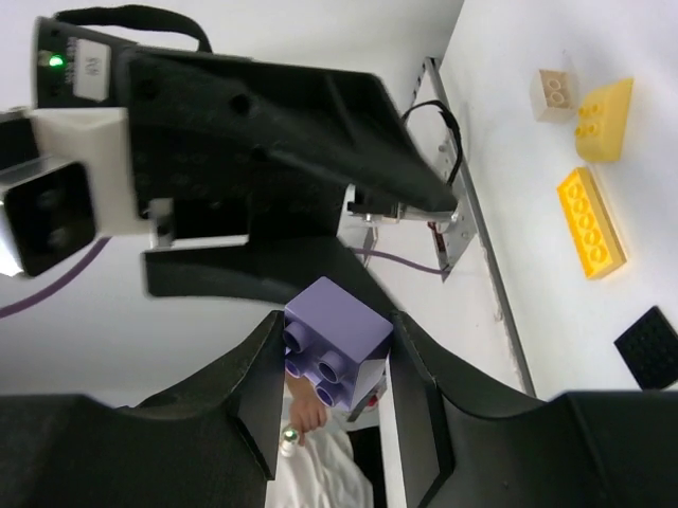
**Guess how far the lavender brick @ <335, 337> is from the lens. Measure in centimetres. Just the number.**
12.6

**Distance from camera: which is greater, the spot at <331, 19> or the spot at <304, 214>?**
spot at <331, 19>

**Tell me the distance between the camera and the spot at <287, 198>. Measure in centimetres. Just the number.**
20.3

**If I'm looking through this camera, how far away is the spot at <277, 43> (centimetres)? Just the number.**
78.9

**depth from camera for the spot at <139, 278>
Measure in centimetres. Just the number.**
124.1

